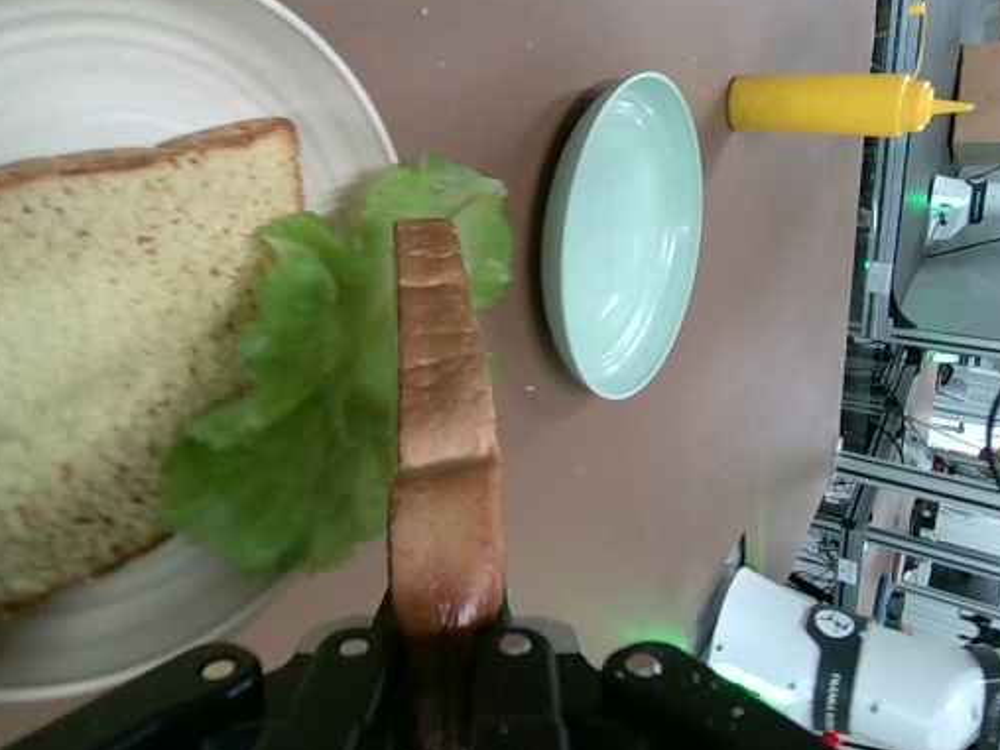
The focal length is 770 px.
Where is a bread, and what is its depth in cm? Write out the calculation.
Pixel: (56, 304)
Edge pixels: (82, 154), (82, 577)
Size in the image = 577 - 154 = 423 px
Actual size: about 11.2 cm
Distance = focal length * actual size / size in the image = 770 * 11.2 / 423 = 20.4 cm
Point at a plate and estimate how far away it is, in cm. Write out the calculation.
Pixel: (621, 241)
Edge pixels: (602, 393), (642, 73)
Size in the image = sqrt((642 - 602)^2 + (393 - 73)^2) = 322 px
Actual size: about 19.5 cm
Distance = focal length * actual size / size in the image = 770 * 19.5 / 322 = 46.6 cm
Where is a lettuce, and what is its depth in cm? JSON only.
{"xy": [280, 475], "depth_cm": 24.1}
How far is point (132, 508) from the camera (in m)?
0.212
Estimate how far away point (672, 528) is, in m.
0.684
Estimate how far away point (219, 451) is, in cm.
22.6
